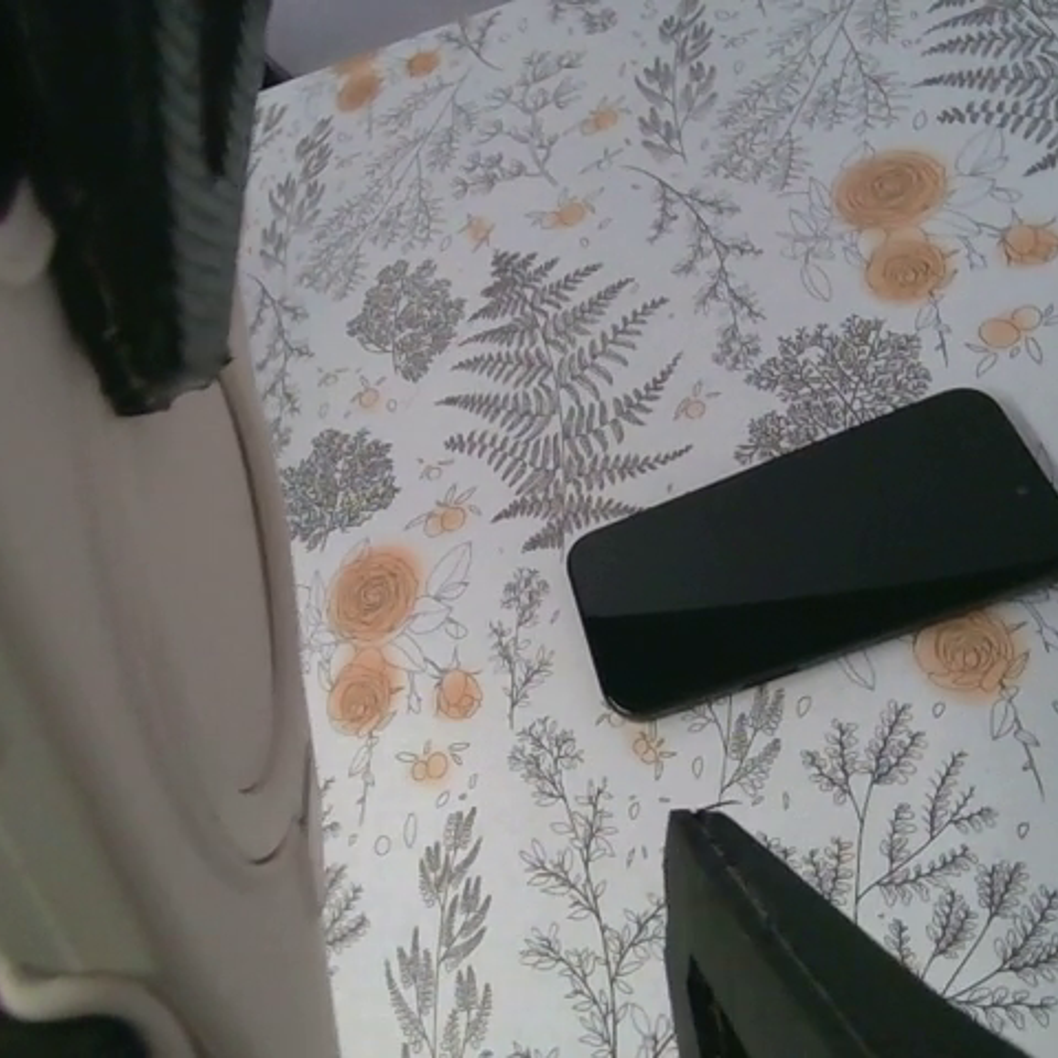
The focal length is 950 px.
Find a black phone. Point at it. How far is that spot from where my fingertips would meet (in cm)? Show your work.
Where the fingertips would meet: pixel (472, 874), depth ≈ 9.5 cm
Black phone: pixel (900, 523), depth ≈ 29.3 cm
Forward = object depth - fingertip depth = 29.3 - 9.5 = 19.8 cm
Right of the fingertips ≈ 13.7 cm
Down from the fingertips ≈ -3.8 cm
Straight-line distance = sqrt(forward^2 + right^2 + down^2) = sqrt(19.8^2 + 13.7^2 + (-3.8)^2) = 24.4 cm
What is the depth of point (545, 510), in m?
0.357
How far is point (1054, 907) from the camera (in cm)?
24.1
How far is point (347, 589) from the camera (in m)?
0.377
